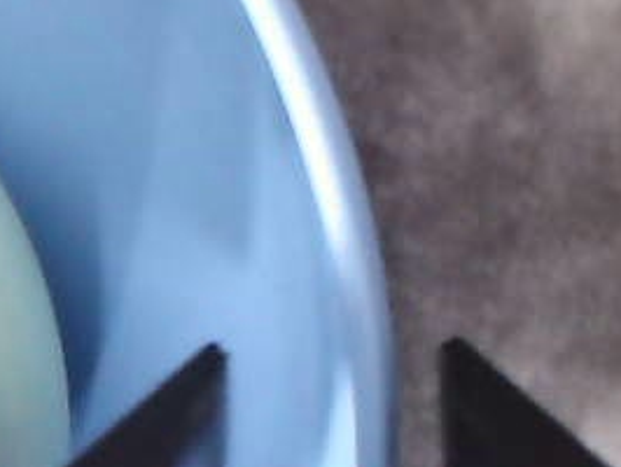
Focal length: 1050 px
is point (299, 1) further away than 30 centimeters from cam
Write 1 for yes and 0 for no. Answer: 0
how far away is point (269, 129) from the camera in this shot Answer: ~12.5 centimeters.
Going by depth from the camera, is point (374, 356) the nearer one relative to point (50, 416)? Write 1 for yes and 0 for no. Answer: 1
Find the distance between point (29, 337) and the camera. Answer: ~12.7 centimeters.
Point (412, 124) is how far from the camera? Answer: ~13.0 centimeters.
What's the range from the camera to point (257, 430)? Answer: ~14.0 centimeters.
